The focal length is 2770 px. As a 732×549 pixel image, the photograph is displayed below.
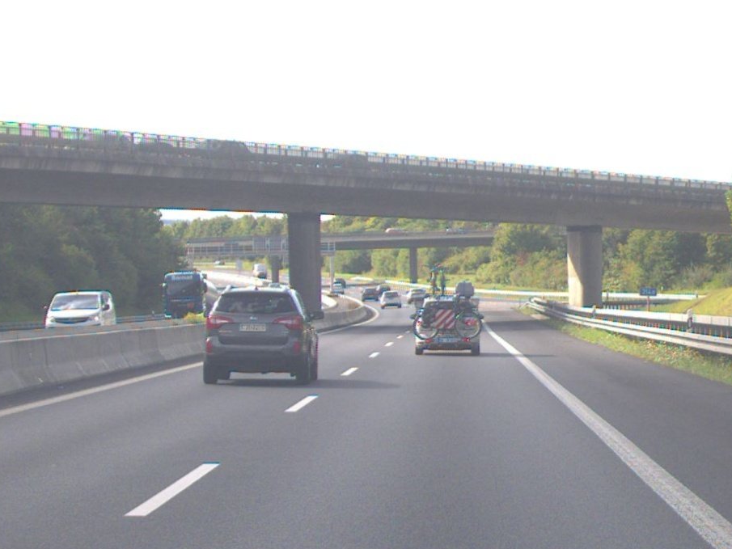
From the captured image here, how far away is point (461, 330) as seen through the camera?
73.3 m

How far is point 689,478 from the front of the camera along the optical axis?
2346cm

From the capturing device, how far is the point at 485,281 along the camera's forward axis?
2926 inches

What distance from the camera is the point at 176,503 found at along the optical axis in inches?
809
